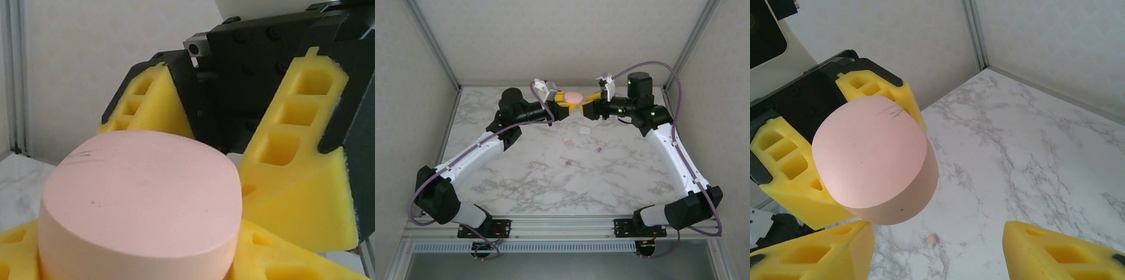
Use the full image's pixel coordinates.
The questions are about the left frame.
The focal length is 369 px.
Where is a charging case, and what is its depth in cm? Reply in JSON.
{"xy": [141, 230], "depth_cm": 5.9}
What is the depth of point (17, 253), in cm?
6.8
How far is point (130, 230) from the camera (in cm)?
5.9
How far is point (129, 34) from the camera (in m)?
0.680
